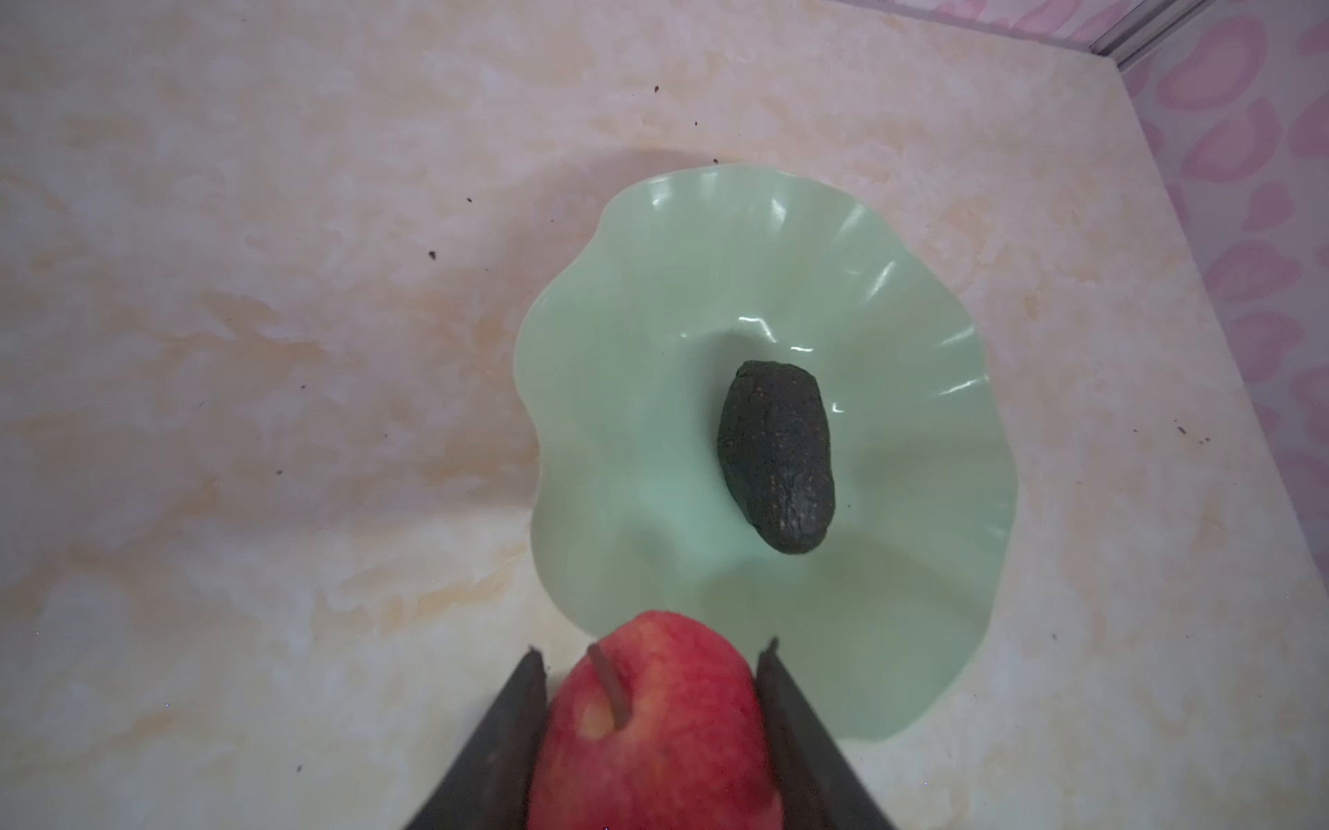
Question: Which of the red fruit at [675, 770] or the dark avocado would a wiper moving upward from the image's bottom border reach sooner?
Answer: The red fruit

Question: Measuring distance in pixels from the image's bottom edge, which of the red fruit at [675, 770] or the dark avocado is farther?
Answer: The dark avocado

